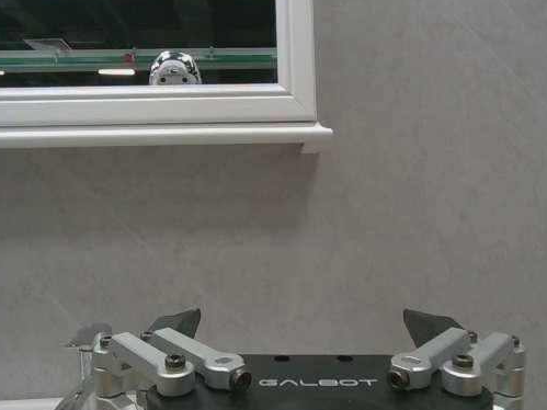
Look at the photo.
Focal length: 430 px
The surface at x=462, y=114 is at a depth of 677 mm.
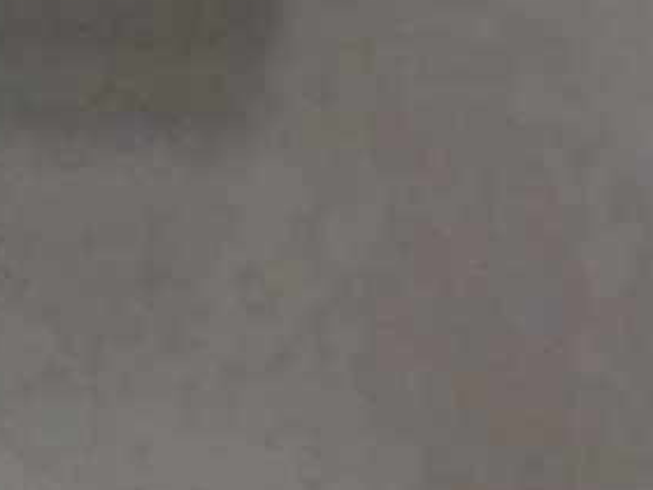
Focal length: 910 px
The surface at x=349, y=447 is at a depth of 537 mm.
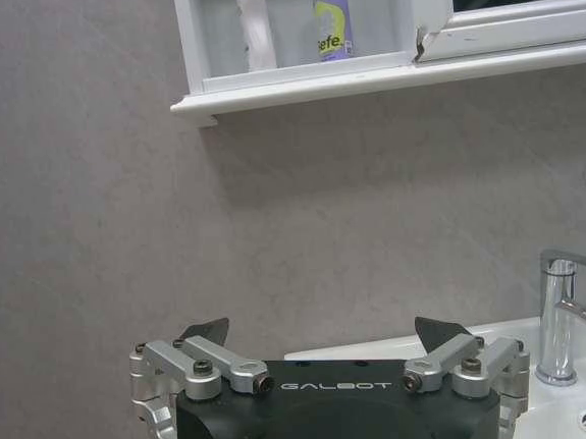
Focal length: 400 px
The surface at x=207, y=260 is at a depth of 622 mm.
